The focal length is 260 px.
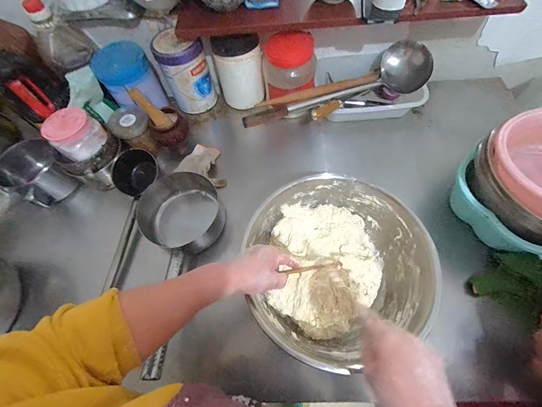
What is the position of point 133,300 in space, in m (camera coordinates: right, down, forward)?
(-0.162, 0.114, 0.300)

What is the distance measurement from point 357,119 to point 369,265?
1.368ft

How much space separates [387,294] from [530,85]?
0.93 metres

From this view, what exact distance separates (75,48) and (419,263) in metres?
0.95

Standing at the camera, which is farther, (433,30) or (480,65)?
(480,65)

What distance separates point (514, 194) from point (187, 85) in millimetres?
767

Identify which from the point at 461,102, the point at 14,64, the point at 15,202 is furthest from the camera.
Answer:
the point at 461,102

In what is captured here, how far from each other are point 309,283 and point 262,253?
16.1 centimetres

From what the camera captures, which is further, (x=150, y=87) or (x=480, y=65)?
(x=480, y=65)

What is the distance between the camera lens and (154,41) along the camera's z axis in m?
0.65

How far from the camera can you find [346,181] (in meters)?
0.51

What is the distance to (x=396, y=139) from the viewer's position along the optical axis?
69.4cm

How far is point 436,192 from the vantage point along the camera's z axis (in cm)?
66.2

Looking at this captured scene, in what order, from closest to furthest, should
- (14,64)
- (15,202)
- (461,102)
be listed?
(14,64)
(15,202)
(461,102)

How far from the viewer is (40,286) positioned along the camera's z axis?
2.138 feet

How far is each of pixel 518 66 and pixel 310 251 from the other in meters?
0.93

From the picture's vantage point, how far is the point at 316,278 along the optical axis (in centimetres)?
49.6

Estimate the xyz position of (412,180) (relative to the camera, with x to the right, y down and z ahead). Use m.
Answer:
(0.378, -0.061, 0.682)

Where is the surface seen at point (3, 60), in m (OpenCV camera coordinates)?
(-0.626, -0.334, 0.597)

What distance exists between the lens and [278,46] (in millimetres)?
618

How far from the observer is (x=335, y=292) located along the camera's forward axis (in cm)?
47.3

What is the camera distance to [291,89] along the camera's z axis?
0.67 metres
